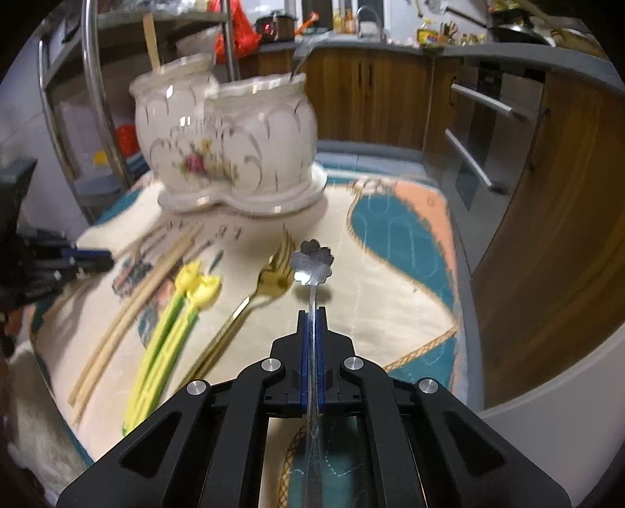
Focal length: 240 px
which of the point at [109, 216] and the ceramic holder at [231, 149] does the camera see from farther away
The point at [109, 216].
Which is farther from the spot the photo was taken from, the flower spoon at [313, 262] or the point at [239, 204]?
The point at [239, 204].
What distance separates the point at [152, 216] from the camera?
23.3 cm.
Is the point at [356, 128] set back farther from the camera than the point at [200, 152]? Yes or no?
Yes.
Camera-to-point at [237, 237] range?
19.8 cm.
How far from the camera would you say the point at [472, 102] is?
56.5 cm.
